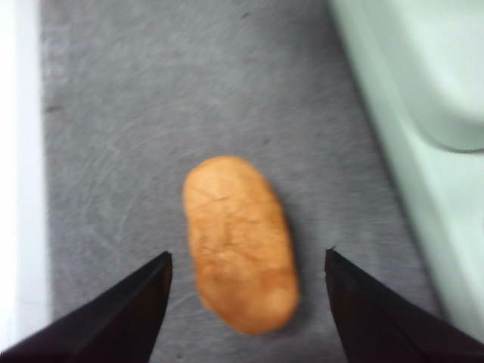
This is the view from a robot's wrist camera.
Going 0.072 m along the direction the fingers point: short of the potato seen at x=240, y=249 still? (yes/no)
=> no
